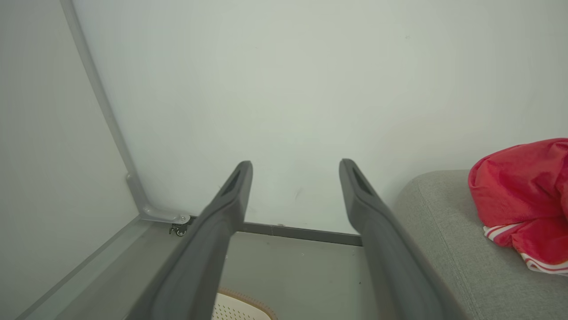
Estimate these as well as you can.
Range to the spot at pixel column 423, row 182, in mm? 454 millimetres
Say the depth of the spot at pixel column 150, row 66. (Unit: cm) 60.3 centimetres
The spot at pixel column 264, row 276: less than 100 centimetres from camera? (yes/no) Yes
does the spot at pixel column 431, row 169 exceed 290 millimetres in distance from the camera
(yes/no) Yes
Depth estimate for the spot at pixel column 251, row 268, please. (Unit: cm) 68.5 centimetres
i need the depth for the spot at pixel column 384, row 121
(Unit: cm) 52.0 centimetres
